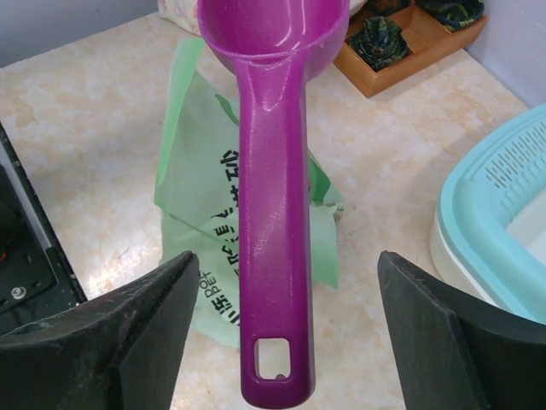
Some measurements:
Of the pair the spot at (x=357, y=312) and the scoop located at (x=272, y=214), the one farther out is the spot at (x=357, y=312).
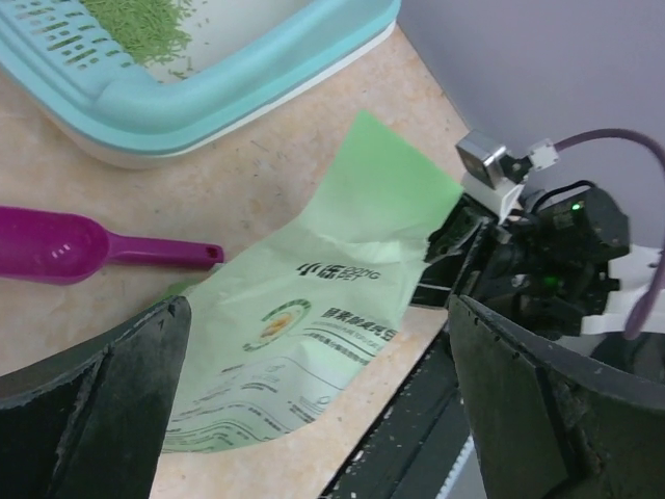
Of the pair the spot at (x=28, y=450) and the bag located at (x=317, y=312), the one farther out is the bag located at (x=317, y=312).
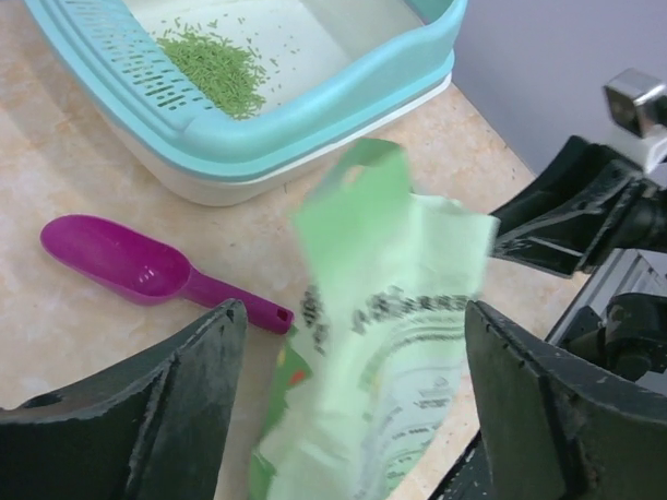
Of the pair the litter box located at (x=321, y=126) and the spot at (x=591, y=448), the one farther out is the litter box located at (x=321, y=126).
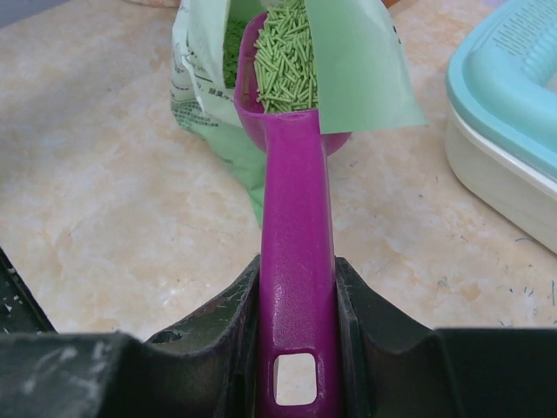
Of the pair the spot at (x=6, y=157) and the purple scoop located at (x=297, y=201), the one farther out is the spot at (x=6, y=157).
